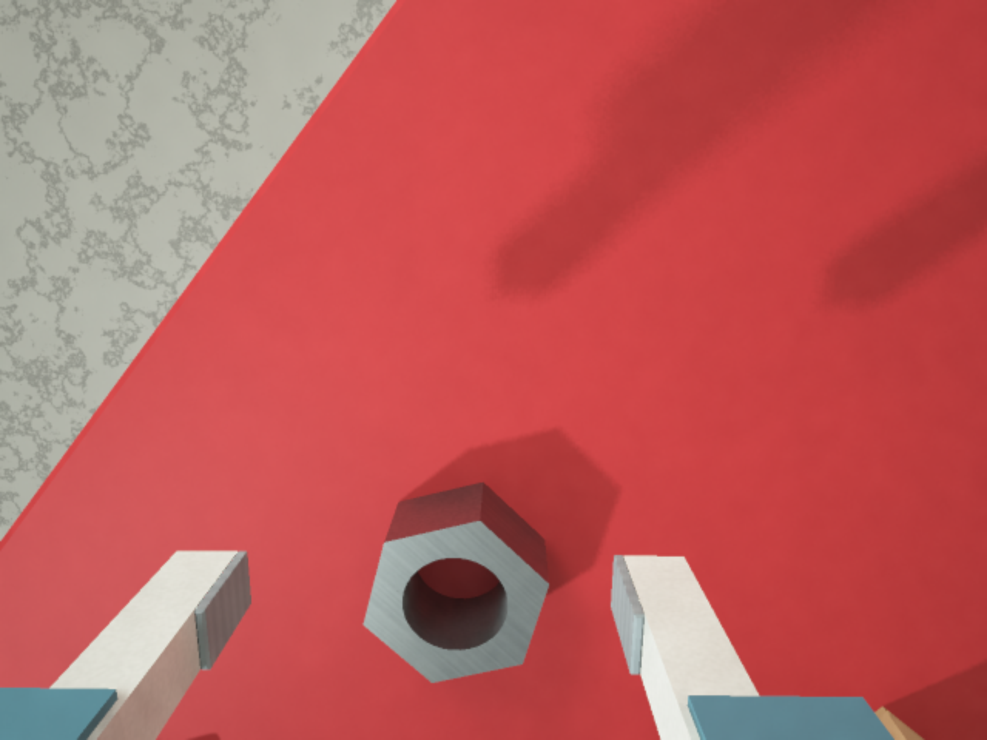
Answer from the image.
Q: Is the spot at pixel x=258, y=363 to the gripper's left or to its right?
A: left
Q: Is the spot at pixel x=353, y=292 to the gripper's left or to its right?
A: left
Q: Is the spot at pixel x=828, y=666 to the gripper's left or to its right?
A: right
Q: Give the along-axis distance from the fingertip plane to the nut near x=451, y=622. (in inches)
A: 1.9 inches
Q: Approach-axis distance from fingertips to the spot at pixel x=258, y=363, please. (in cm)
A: 5.6 centimeters
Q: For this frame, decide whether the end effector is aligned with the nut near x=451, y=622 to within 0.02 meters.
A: no
